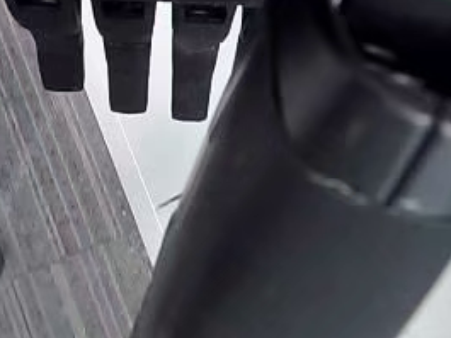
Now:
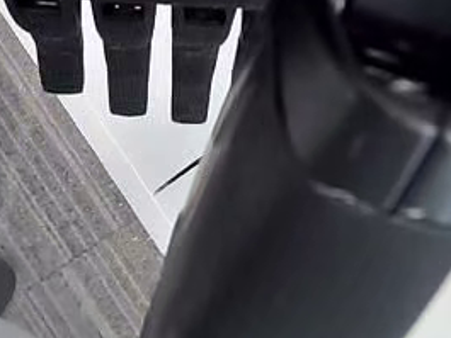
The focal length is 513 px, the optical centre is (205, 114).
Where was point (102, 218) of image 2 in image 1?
[104, 222]
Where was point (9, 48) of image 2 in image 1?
hidden
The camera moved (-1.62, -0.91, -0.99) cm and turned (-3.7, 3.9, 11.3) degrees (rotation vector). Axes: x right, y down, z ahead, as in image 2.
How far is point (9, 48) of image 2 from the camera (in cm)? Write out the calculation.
Same point in image 1: hidden, so can't triangulate
Estimated depth ≈ 67.9 cm
